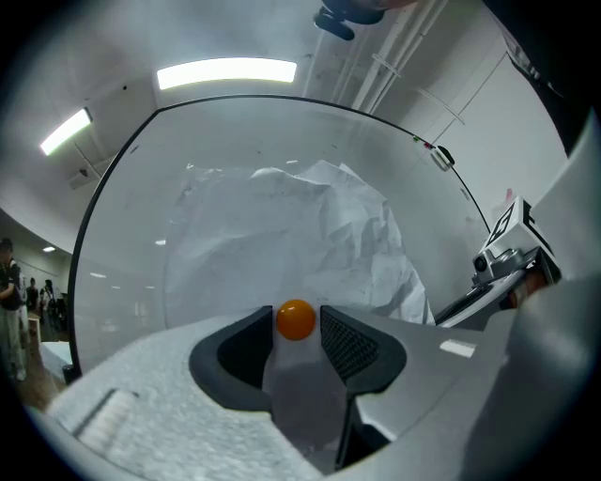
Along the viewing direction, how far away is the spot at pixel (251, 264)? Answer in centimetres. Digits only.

11.7

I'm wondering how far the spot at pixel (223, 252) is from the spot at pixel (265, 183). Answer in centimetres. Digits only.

9.0

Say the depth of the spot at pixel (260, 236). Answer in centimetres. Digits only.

12.9

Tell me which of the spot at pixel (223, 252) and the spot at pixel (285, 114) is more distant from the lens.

spot at pixel (285, 114)

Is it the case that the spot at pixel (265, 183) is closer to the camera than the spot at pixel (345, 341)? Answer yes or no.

no

